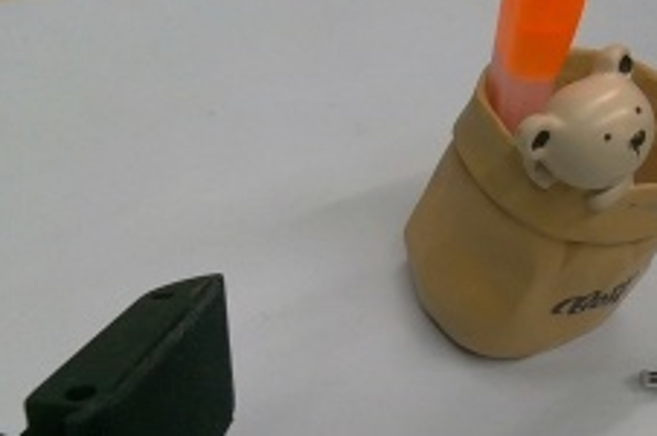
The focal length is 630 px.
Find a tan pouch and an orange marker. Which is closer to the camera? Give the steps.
Tan pouch: pixel (527, 263), depth ≈ 18.0 cm
Orange marker: pixel (550, 1), depth ≈ 14.8 cm
Compare the depths: 14.8 < 18.0
Closer to the camera: orange marker
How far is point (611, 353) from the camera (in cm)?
22.9
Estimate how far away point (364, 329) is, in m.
0.215
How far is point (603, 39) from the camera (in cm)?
37.6
